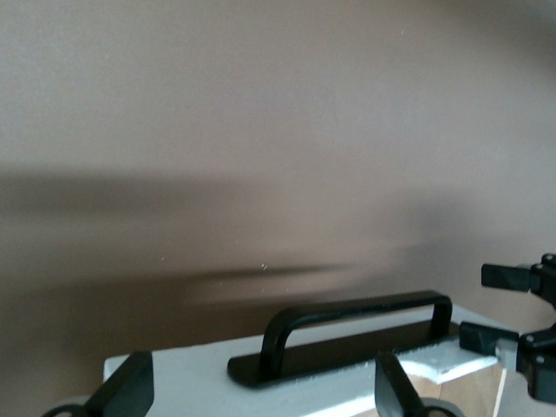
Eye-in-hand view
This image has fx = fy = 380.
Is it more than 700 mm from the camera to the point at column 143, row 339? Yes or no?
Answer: No.
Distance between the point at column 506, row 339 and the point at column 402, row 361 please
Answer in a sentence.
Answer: The point at column 402, row 361 lies at a distance from the point at column 506, row 339 of about 94 mm.
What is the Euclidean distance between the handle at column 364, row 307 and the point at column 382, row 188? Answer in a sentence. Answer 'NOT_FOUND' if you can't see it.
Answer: The real-world distance between the handle at column 364, row 307 and the point at column 382, row 188 is approximately 212 mm.
